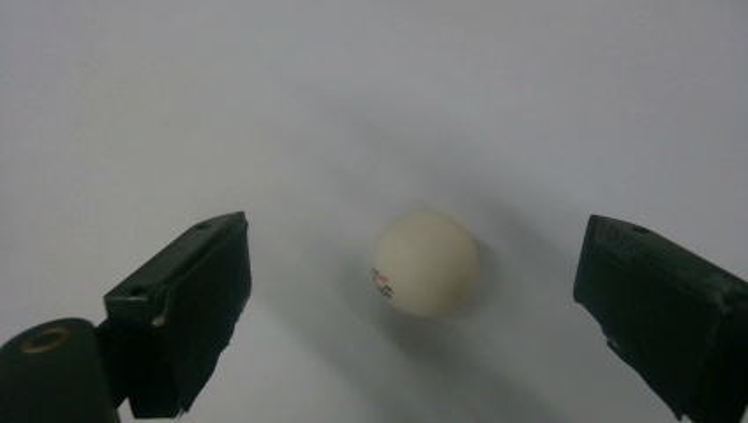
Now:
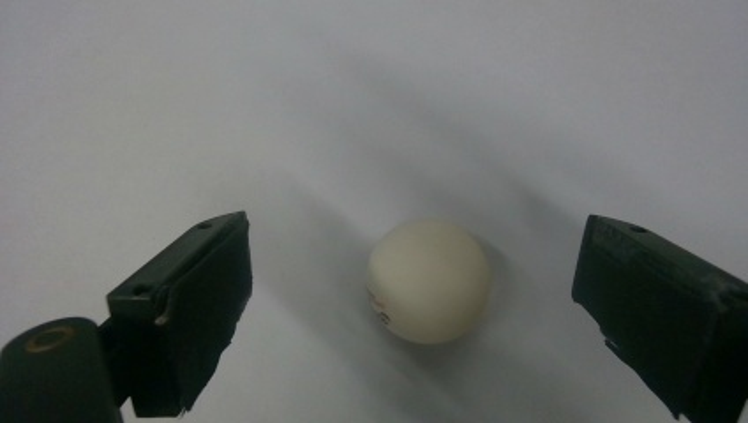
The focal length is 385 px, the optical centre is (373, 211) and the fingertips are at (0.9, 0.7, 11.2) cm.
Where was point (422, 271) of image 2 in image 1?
[419, 251]
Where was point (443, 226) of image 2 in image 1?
[438, 216]
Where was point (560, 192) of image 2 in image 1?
[548, 195]
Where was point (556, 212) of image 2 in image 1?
[548, 213]
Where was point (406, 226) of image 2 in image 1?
[404, 217]
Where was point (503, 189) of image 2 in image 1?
[495, 191]
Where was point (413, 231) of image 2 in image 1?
[411, 221]
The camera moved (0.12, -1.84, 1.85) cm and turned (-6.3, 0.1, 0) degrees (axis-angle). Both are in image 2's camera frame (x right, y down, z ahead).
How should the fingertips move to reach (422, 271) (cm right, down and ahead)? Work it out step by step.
Same point in image 1: (419, 251)
Lens distortion: small
Without the rotation = (419, 251) rotated by (6.3, -0.1, 0) degrees = (418, 209)
Parallax in y = 209 - 271 = -62 px
Pixels from centre = 209 - 211 = -2 px
Depth = (focal length × move down - pixels from centre × move ahead) / parallax = (385 × (-1.84) - (-2) × 1.85) / (-62) = (-708.4 - (-3.7)) / (-62) = -704.7 / (-62) = 11.4 cm
Right of the camera = (x - centre x) × depth / focal length = (422 - 373) × 11.4 / 385 = 1.5 cm
Down from the camera = (y - centre y) × depth / focal length = (271 - 211) × 11.4 / 385 = 1.8 cm
From the fingertips = (right, down, depth) - fingertips = (1.5, 1.8, 11.4) - (0.9, 0.7, 11.2) = (0.6, 1.1, 0.2) cm
Would closing now pinch that exact spot? maybe
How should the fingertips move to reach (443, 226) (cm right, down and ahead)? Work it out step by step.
Same point in image 1: (438, 216)
Lens distortion: small
Without the rotation = (438, 216) rotated by (6.3, -0.1, 0) degrees = (438, 174)
Parallax in y = 174 - 226 = -52 px
Pixels from centre = 174 - 211 = -37 px
Depth = (focal length × move down - pixels from centre × move ahead) / parallax = (385 × (-1.84) - (-37) × 1.85) / (-52) = (-708.4 - (-68.45)) / (-52) = -639.95 / (-52) = 12.3 cm
Right of the camera = (x - centre x) × depth / focal length = (443 - 373) × 12.3 / 385 = 2.2 cm
Down from the camera = (y - centre y) × depth / focal length = (226 - 211) × 12.3 / 385 = 0.5 cm
From the fingertips = (right, down, depth) - fingertips = (2.2, 0.5, 12.3) - (0.9, 0.7, 11.2) = (1.3, -0.2, 1.1) cm
Would closing now pinch that exact spot? maybe
